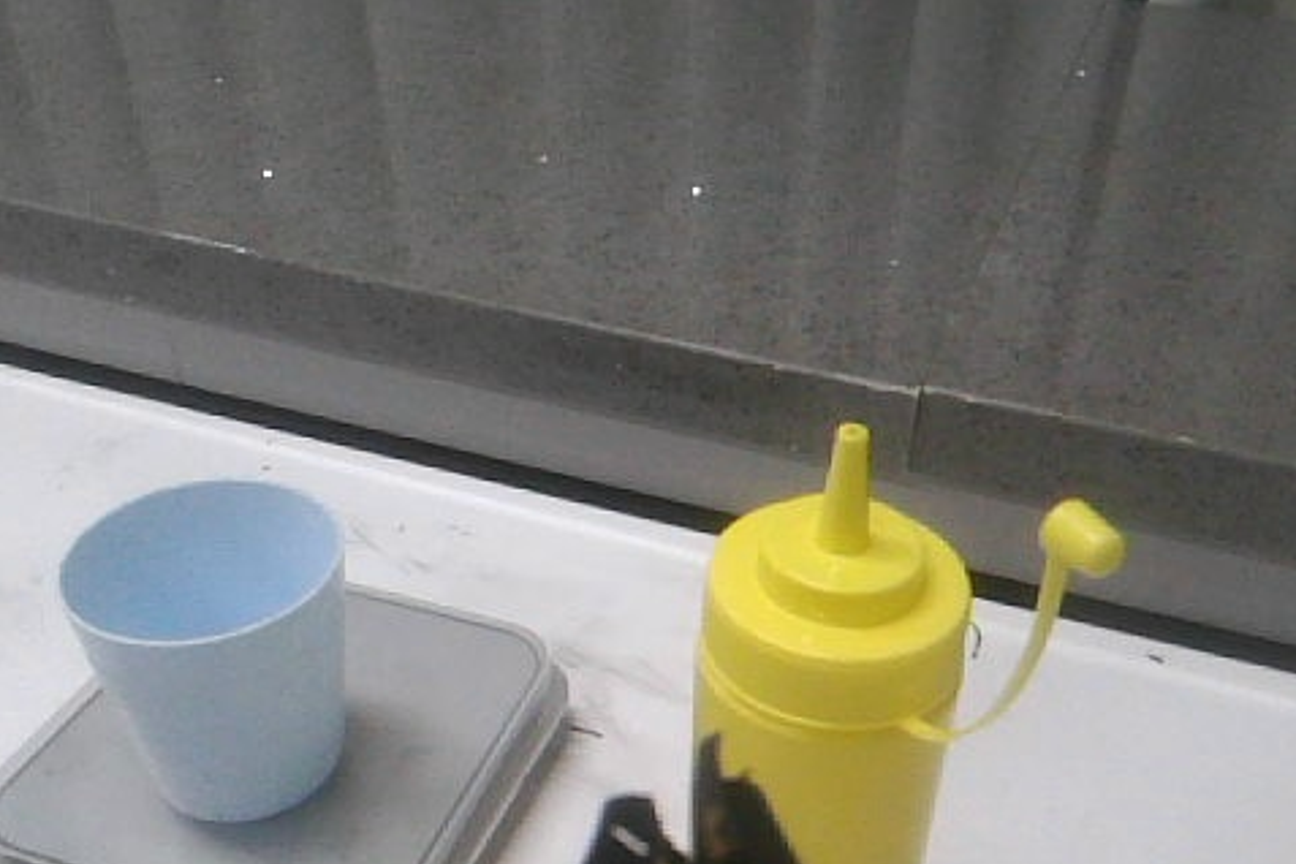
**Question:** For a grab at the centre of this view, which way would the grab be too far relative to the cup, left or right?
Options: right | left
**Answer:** right

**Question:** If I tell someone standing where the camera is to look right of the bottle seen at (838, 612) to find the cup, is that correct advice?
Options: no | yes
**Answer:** no

